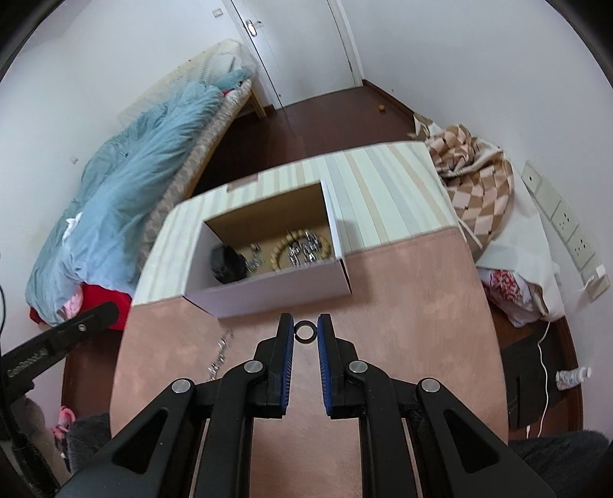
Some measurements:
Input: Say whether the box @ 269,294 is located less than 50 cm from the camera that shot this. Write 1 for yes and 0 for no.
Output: 1
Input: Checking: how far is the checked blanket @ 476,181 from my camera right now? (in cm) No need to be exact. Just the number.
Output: 55
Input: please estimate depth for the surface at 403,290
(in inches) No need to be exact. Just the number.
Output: 9
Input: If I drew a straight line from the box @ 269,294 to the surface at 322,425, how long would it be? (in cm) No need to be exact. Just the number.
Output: 15
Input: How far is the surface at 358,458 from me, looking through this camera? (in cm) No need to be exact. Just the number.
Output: 16
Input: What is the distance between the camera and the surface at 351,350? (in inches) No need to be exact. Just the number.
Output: 4
